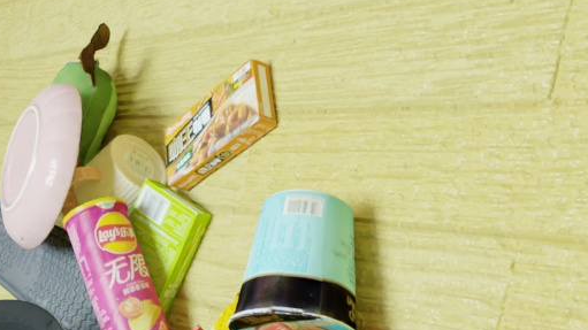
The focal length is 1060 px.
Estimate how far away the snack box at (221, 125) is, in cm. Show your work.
Edges: (166, 170), (273, 84)
True size ≈ 14.2 cm
Apparent size = √((273 - 166)² + (170 - 84)²) = 137 px
Distance = focal length × true size / apparent size = 1060 × 14.2 / 137 = 109.9 cm
